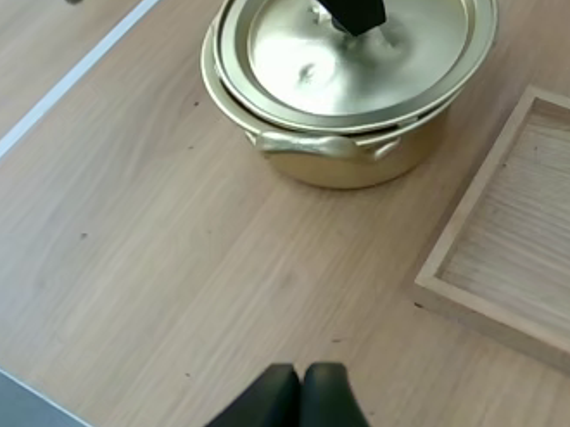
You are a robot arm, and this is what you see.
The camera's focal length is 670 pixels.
> which is deeper the surface at (73, 325) or the surface at (551, 367)
surface at (73, 325)
> Tell me how far into the scene the surface at (384, 187) sits, measured from the camera. Report lengths in metres. Number only.
0.42
> Estimate the depth separation of the surface at (377, 42) relative to the surface at (501, 315). Report lengths in metres. Number only.
0.05
